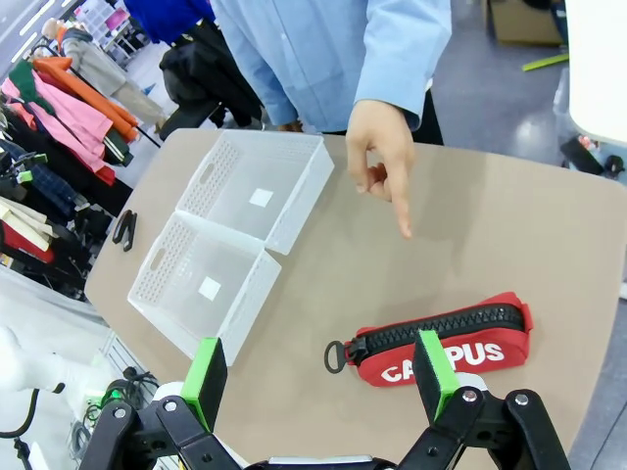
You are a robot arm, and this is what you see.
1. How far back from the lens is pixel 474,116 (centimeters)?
162.1cm
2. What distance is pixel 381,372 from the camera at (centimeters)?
40.6cm
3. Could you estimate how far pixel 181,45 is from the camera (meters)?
1.983m
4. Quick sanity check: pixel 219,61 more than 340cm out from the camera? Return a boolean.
false
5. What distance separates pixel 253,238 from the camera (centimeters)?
56.5cm
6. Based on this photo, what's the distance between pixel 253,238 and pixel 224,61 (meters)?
1.924m
